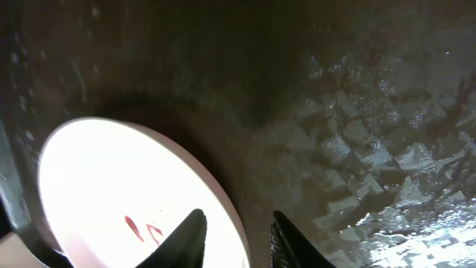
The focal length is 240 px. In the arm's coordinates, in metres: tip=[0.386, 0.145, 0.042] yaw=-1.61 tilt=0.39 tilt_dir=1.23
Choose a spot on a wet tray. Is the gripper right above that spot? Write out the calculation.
Wet tray: pixel (357, 112)
Where the gripper would land: (267, 170)
Error right in the picture ≈ 0.041 m
Error up in the picture ≈ 0.039 m
Picture right, in the arm's axes = (cos(yaw), sin(yaw)) = (cos(-1.61), sin(-1.61)) = (-0.039, -0.999)
Picture up, in the arm's axes = (-sin(yaw), cos(yaw)) = (0.999, -0.039)
Move = error right * picture right + error up * picture up = 0.041 * (-0.039, -0.999) + 0.039 * (0.999, -0.039) = (0.037, -0.042) m
New position = tip + move = (0.386, 0.145) + (0.037, -0.042) = (0.423, 0.103) m
Distance to move = sqrt(0.037^2 + (-0.042)^2) = 0.056 m
Lined up (within 0.02 m)? 0.056 >= 0.02, so no
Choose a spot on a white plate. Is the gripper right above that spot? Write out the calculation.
White plate: pixel (111, 194)
Where the gripper would land: (267, 170)
Error right in the picture ≈ -0.134 m
Error up in the picture ≈ -0.050 m
Picture right, in the arm's axes = (cos(yaw), sin(yaw)) = (cos(-1.61), sin(-1.61)) = (-0.039, -0.999)
Picture up, in the arm's axes = (-sin(yaw), cos(yaw)) = (0.999, -0.039)
Move = error right * picture right + error up * picture up = -0.134 * (-0.039, -0.999) + (-0.050) * (0.999, -0.039) = (-0.045, 0.136) m
New position = tip + move = (0.386, 0.145) + (-0.045, 0.136) = (0.341, 0.281) m
Distance to move = sqrt((-0.045)^2 + 0.136^2) = 0.143 m
Lined up (within 0.02 m)? 0.143 >= 0.02, so no
